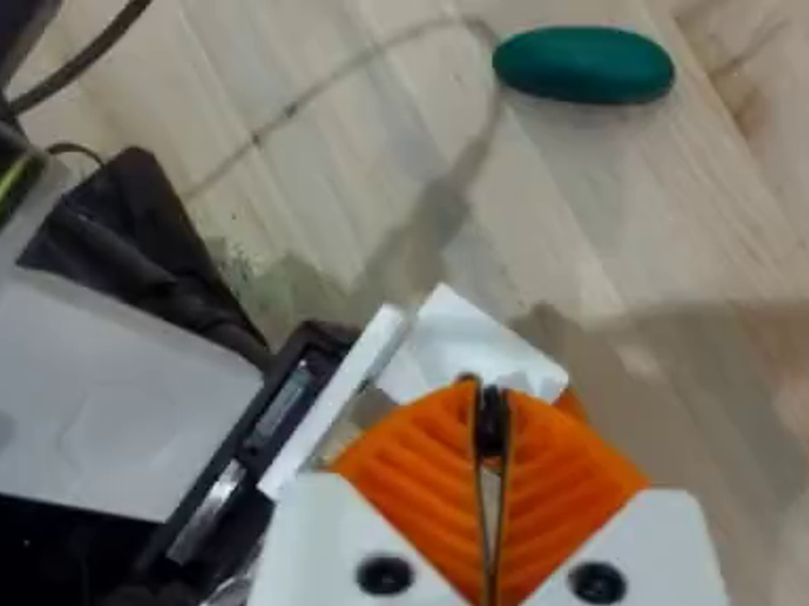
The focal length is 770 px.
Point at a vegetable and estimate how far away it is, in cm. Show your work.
Pixel: (584, 62)
Opposite edges: (493, 65), (672, 65)
Apparent size = 672 − 493 = 179 px
Actual size ≈ 8.8 cm
Distance from the camera = focal length × actual size ÷ apparent size = 770 × 8.8 ÷ 179 = 37.9 cm
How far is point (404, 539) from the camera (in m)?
0.122
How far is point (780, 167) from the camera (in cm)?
38.1
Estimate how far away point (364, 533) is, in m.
0.123
